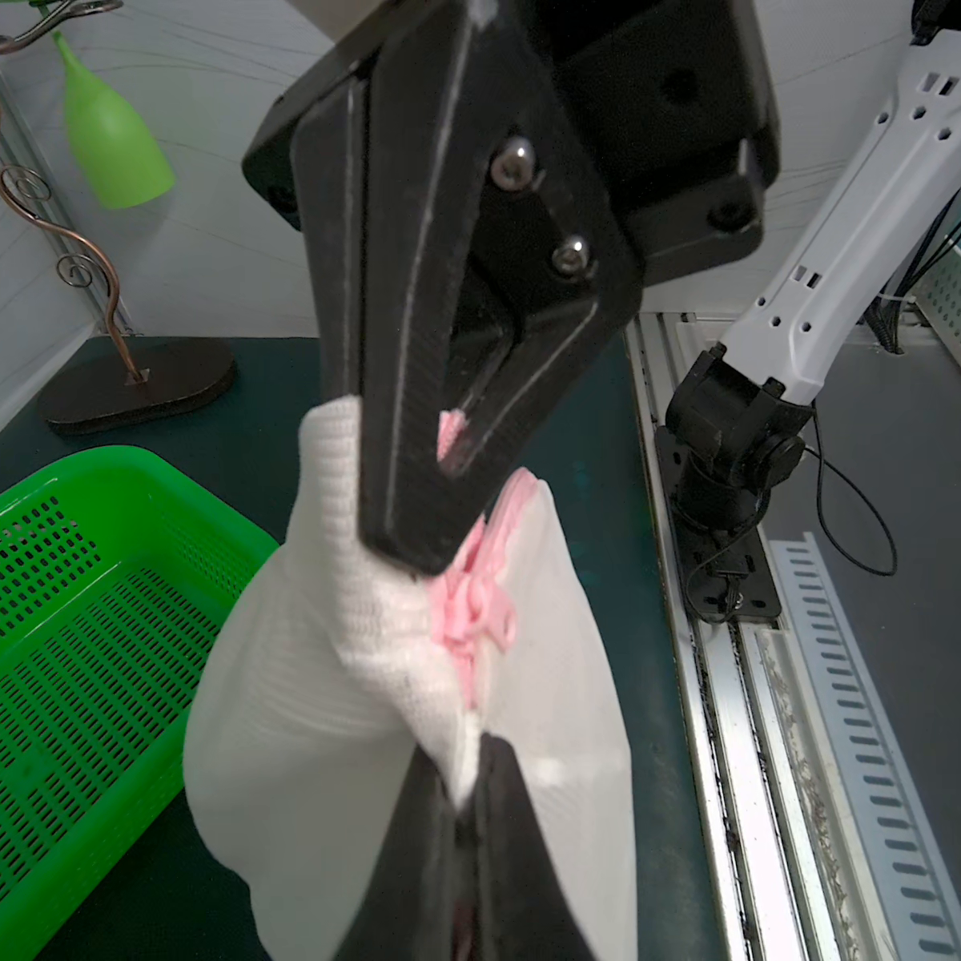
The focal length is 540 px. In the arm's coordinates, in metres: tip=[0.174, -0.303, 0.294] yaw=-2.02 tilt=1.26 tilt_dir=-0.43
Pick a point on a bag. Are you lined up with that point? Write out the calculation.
Bag: at (365, 658)
Spot straight below the gripper: (466, 769)
Error right in the picture ≈ -0.013 m
Error up in the picture ≈ 0.007 m
Picture right, in the arm's axes = (cos(yaw), sin(yaw)) = (cos(-2.02), sin(-2.02)) = (-0.434, -0.901)
Picture up, in the arm's axes = (-sin(yaw), cos(yaw)) = (0.901, -0.434)
Move = error right × picture right + error up × picture up = -0.013 × (-0.434, -0.901) + 0.007 × (0.901, -0.434) = (0.012, 0.009) m
Goal = tip + move = (0.174, -0.303) + (0.012, 0.009) = (0.186, -0.294) m
Distance to move = √(0.012² + 0.009²) = 0.015 m
Lined up (within 0.02 m)? 0.015 < 0.02, so yes
